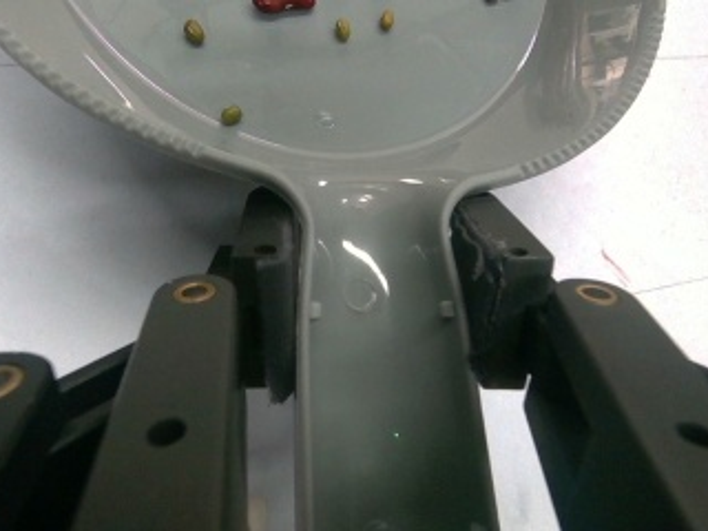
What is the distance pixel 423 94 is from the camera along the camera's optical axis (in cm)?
12.1

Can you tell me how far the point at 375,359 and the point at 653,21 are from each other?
0.10 m

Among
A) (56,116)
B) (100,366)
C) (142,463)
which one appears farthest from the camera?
(56,116)

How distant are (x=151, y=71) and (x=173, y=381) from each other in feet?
0.26

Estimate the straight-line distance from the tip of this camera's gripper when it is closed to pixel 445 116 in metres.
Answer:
0.04

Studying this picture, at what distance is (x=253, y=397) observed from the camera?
113mm

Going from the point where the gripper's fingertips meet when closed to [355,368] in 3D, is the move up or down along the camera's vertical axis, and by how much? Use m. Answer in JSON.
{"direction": "down", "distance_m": 0.022}

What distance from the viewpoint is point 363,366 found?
0.270ft

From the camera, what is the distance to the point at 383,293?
3.45 inches

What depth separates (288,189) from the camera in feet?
0.29

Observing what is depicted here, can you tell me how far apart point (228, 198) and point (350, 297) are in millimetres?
59

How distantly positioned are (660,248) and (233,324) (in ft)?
0.52

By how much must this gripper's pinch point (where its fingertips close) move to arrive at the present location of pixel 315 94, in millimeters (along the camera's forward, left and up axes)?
(8, 10, 37)

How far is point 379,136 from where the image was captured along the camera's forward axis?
117 mm

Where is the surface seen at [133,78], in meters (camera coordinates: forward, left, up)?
(0.103, 0.048, 0.041)

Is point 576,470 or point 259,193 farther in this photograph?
point 259,193

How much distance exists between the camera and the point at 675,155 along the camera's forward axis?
18.5 centimetres

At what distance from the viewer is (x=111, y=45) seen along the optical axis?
0.10 metres

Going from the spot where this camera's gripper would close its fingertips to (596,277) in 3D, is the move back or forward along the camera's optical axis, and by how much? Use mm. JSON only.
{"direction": "forward", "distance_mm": 49}

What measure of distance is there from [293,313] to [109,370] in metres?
0.03

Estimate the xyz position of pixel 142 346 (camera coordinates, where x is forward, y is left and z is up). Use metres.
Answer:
(0.061, 0.028, -0.011)

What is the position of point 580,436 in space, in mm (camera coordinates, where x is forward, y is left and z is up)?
(66, -31, -23)

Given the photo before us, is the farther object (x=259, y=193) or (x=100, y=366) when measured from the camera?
(x=259, y=193)

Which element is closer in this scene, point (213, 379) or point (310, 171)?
point (213, 379)

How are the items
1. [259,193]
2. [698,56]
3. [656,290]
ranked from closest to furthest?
[259,193] < [656,290] < [698,56]

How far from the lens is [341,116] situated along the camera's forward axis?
0.12m
